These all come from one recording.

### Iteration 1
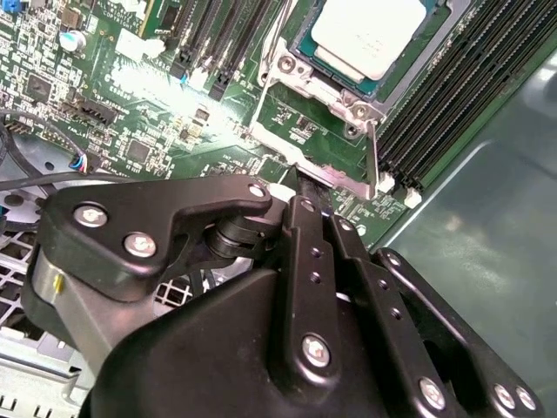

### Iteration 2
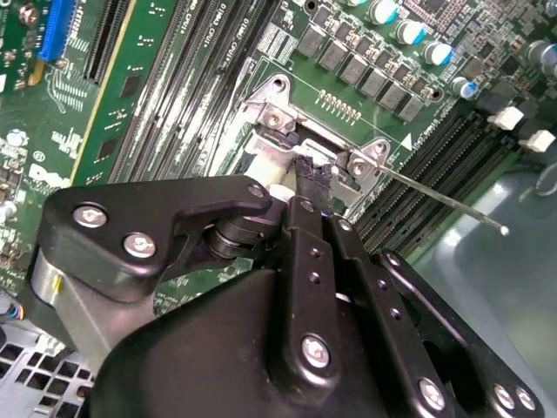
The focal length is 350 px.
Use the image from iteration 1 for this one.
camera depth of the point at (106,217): 7.3 cm
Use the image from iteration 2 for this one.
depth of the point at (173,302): 21.6 cm

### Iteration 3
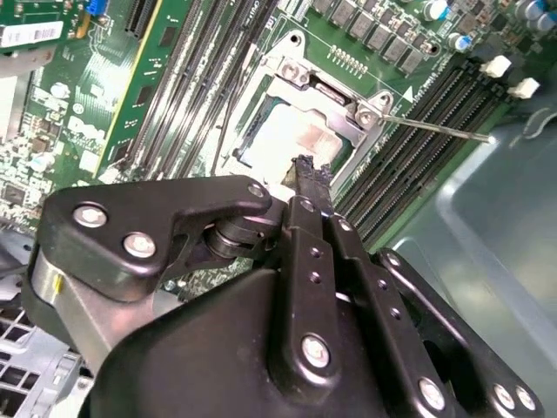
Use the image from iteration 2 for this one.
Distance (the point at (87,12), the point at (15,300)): 16.5 cm
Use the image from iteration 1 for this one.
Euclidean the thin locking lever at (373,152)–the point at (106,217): 15.0 cm
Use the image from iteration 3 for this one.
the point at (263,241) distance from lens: 11.3 cm
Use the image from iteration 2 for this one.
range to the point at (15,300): 19.8 cm
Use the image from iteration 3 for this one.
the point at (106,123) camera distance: 18.8 cm
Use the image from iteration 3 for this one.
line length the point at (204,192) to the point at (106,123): 12.3 cm
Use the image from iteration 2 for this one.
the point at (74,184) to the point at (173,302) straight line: 10.5 cm
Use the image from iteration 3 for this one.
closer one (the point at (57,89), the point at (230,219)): the point at (230,219)
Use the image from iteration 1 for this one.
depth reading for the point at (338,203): 22.0 cm
